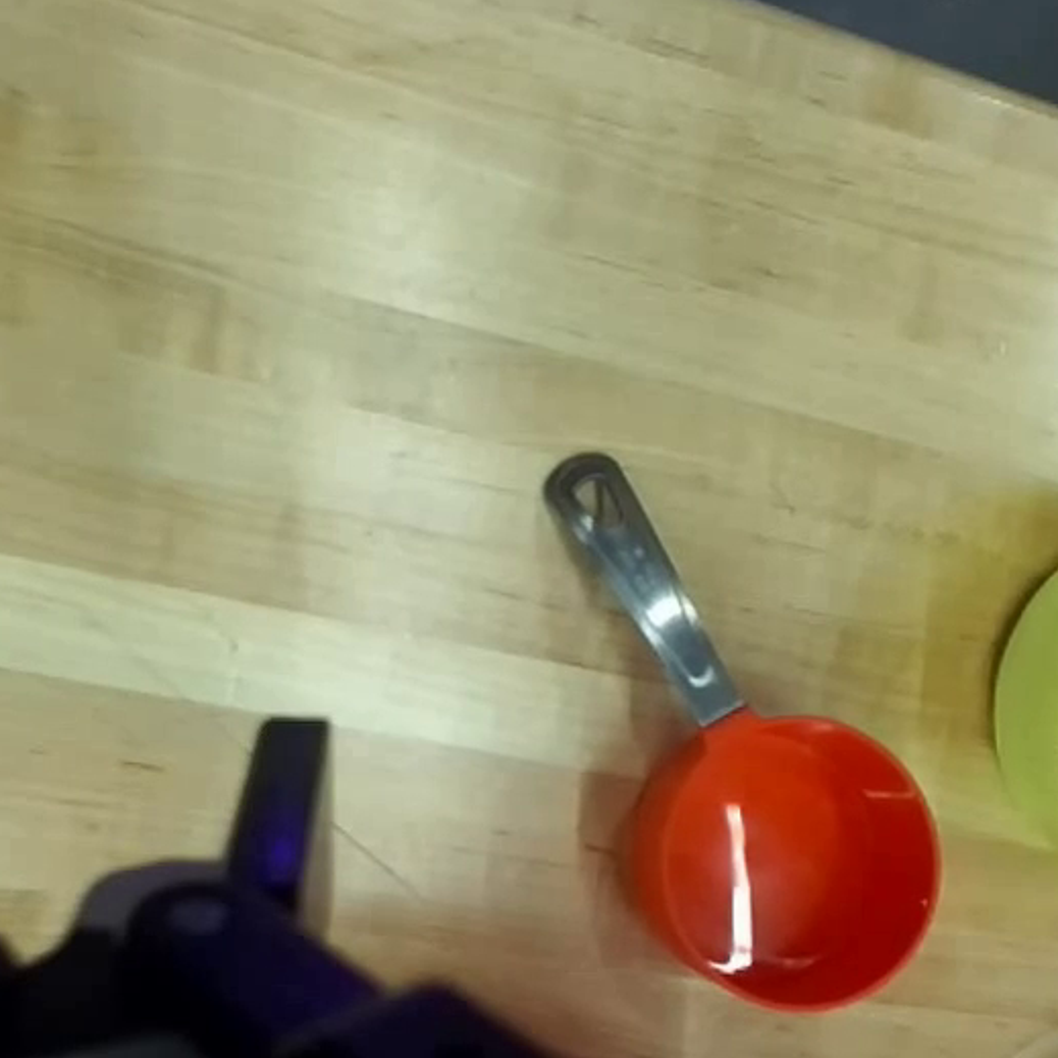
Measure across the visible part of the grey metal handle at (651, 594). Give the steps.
Physical span: about 7.7 cm
Edges: (566, 458), (726, 714)
Apparent span = sqrt((726 - 566)^2 + (714 - 458)^2) = 302 px
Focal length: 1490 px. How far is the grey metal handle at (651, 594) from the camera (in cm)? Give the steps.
Depth = focal length * physical span / apparent span = 1490 * 7.7 / 302 = 38.0 cm
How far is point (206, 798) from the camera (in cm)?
37.2
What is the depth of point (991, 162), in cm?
40.8
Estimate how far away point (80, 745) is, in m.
0.36
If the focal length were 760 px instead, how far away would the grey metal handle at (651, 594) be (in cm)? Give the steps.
Depth = focal length * physical span / apparent span = 760 * 7.7 / 302 = 19.4 cm
